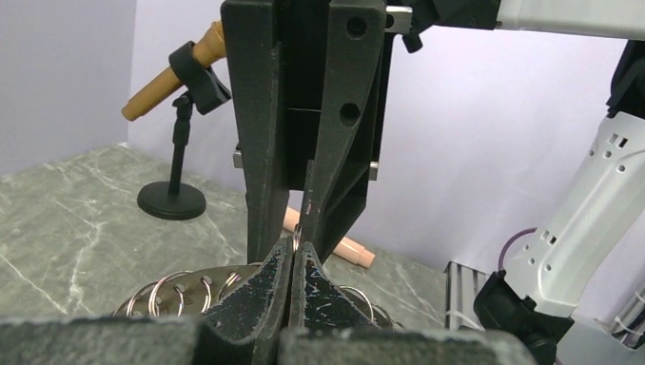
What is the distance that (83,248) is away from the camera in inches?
20.69

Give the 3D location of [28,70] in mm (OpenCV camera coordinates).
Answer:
(-444, -169, 612)

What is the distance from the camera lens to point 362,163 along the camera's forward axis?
0.197 metres

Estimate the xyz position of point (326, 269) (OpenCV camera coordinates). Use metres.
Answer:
(0.006, 0.135, 0.634)

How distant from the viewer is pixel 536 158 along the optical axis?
665 millimetres

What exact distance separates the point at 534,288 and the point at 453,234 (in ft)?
1.133

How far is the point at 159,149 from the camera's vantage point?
0.846 meters

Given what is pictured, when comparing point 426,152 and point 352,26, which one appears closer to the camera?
point 352,26

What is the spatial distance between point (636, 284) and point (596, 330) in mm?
98

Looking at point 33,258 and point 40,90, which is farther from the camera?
point 40,90

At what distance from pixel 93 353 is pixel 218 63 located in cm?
79.1

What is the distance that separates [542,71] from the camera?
0.624 metres

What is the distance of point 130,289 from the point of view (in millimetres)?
484

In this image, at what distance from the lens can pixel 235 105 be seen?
17.0cm

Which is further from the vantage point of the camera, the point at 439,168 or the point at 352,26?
the point at 439,168

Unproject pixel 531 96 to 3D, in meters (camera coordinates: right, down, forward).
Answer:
(0.320, -0.131, 0.639)

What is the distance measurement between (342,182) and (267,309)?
0.104m

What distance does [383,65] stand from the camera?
187 millimetres

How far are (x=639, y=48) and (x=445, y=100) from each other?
1.084 feet

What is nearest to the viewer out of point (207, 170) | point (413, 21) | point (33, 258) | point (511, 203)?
point (413, 21)

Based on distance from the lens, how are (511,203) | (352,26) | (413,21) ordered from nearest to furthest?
(352,26)
(413,21)
(511,203)

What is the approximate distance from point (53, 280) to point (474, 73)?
0.646 m

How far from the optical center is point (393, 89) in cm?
69.0
